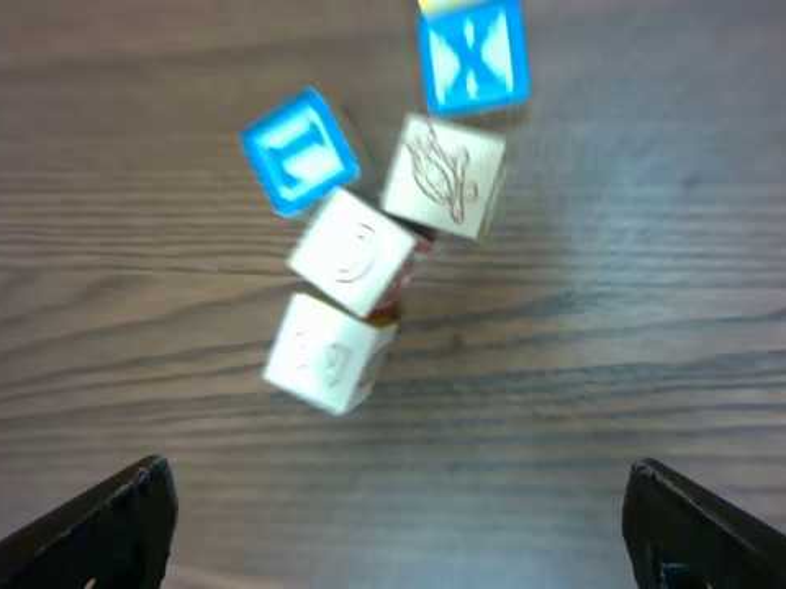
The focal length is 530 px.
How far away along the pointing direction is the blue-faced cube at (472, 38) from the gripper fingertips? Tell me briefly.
0.097 m from the fingertips.

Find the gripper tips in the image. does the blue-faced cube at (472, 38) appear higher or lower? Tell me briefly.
The blue-faced cube at (472, 38) is higher in the image.

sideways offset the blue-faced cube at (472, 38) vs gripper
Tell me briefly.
Around 0.021 m to the right.

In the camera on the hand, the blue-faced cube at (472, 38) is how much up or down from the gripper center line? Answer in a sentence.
Offset is 0.074 m up.

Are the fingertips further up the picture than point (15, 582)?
Yes.

